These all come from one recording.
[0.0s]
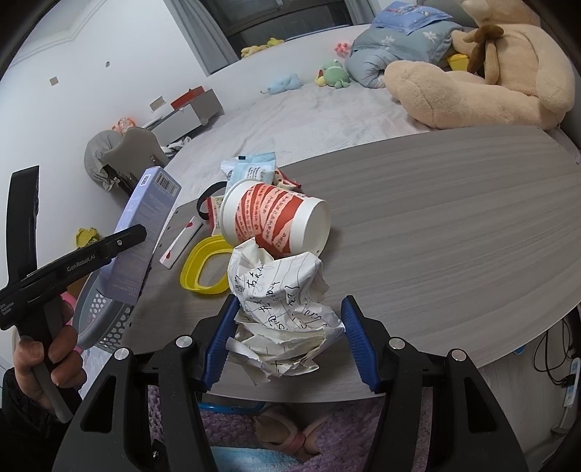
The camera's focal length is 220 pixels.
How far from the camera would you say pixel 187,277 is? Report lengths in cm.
23.3 cm.
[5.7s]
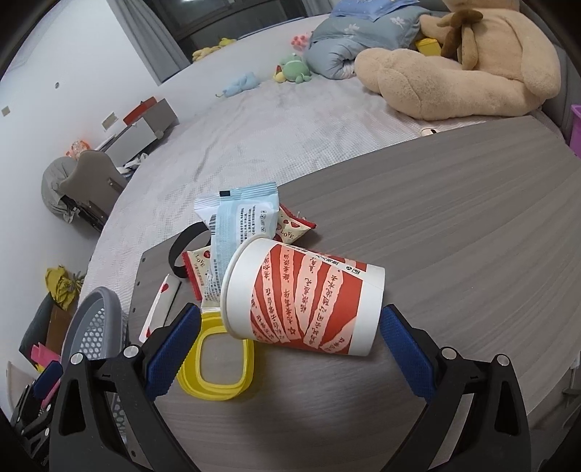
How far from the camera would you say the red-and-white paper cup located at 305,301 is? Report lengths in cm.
10.4 cm.
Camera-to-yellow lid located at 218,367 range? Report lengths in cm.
15.4 cm.
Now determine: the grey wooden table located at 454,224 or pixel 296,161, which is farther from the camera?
Pixel 296,161.
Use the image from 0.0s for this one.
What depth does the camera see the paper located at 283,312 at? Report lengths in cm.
9.7 cm.
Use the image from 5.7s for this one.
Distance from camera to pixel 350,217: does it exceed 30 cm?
No.
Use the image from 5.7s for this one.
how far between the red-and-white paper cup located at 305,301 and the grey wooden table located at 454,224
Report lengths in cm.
14.7 cm.
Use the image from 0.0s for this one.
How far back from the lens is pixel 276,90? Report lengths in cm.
132.8 cm.
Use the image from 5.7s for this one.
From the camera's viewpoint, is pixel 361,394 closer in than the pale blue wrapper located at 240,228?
Yes.
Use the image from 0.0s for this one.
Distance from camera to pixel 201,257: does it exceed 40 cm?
No.
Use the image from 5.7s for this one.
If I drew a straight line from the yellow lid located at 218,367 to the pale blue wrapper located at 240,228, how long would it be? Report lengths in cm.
11.4 cm.
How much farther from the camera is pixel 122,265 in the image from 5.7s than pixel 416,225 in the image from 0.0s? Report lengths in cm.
31.2 cm.
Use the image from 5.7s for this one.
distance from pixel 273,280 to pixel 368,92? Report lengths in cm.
79.4 cm.
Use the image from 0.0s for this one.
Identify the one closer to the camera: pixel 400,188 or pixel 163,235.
Pixel 400,188.
